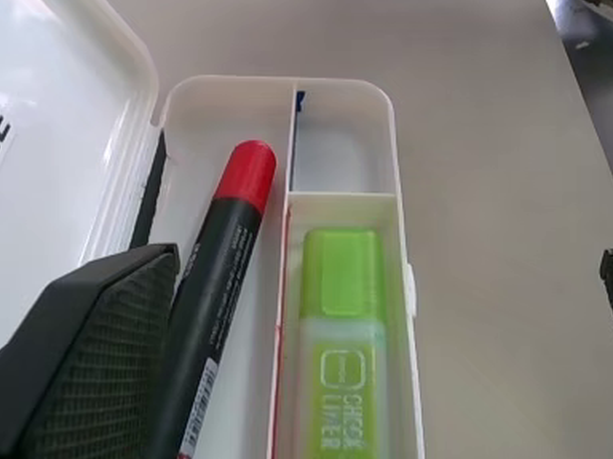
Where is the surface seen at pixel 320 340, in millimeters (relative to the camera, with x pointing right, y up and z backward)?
(4, -32, -180)

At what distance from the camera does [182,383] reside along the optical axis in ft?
0.57

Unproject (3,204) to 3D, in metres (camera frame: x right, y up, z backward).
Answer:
(-0.074, 0.006, -0.159)

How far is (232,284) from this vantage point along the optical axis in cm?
19.9

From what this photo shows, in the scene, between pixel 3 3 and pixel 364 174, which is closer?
pixel 3 3

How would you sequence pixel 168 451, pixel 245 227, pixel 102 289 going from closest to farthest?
pixel 102 289 < pixel 168 451 < pixel 245 227

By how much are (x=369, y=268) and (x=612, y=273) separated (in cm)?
10.1

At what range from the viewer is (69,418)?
66 mm

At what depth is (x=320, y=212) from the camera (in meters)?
0.21

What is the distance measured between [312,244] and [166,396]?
0.210ft

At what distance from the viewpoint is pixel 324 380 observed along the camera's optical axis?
173 mm

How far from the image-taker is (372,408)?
168 mm

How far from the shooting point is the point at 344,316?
0.18 metres

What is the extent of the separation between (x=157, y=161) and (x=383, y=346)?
107 millimetres

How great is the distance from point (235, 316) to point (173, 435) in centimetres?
5.2

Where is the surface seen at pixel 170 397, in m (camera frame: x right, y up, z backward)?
(-0.036, -0.045, -0.170)

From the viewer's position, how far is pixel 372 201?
0.21 meters

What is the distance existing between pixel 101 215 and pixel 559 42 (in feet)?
0.82

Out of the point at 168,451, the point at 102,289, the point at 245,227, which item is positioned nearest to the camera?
the point at 102,289

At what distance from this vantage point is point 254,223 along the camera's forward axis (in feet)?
0.71

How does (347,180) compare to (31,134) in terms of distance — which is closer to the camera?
(31,134)

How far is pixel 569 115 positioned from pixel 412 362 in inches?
6.53
